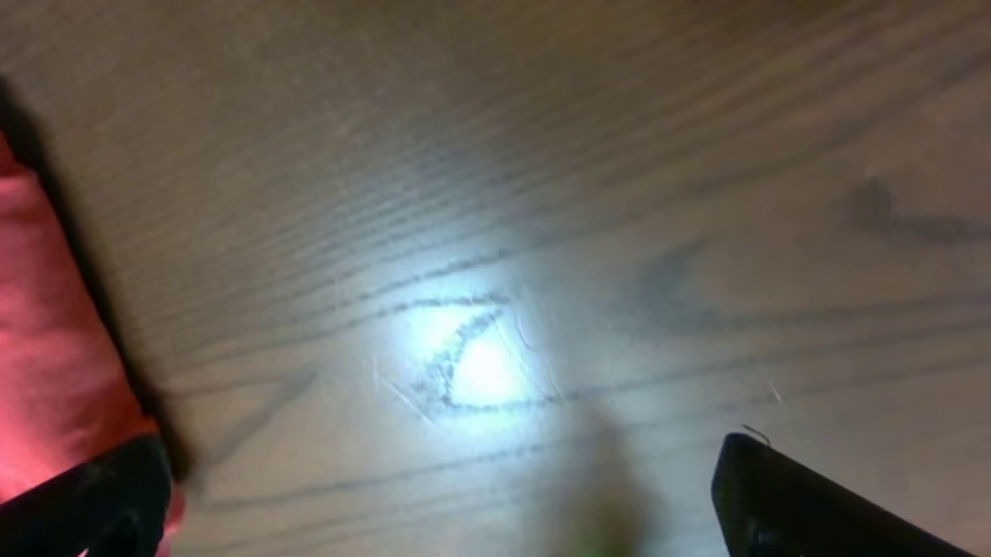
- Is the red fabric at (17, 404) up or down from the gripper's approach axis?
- down
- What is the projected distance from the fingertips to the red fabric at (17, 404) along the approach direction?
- 0.100 meters
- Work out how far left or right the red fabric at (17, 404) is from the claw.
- 0.164 meters left
